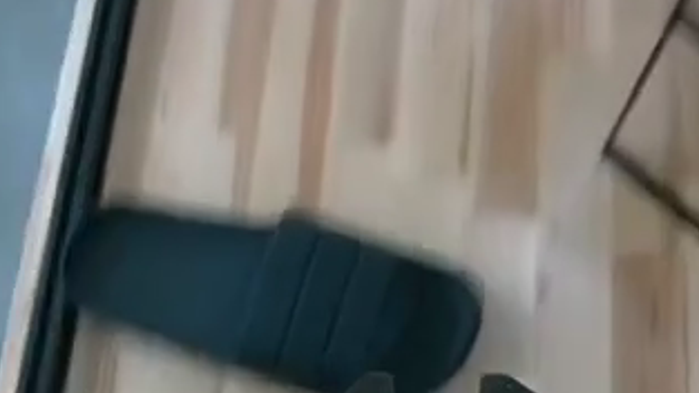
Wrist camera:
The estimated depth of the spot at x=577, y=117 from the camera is 46.2 centimeters.
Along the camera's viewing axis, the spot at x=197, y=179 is 47.5 centimeters out.
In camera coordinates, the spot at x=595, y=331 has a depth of 41.2 centimeters.
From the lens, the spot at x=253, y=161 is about 47.5 centimeters away.
